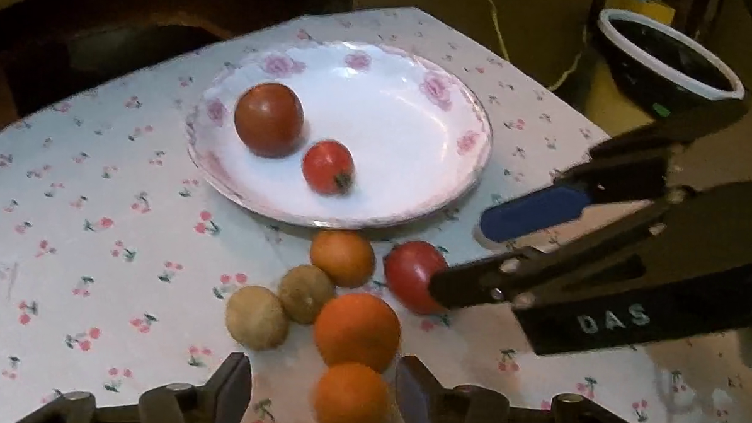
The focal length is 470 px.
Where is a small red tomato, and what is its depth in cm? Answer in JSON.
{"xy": [329, 167], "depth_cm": 24.4}
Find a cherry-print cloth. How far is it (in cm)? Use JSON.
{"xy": [36, 273], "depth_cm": 22.9}
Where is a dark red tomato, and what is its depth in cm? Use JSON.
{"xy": [269, 120], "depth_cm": 25.8}
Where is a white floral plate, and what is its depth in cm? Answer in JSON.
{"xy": [445, 121], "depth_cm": 29.1}
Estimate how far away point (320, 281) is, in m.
0.209
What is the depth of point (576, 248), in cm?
13.1
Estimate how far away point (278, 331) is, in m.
0.202
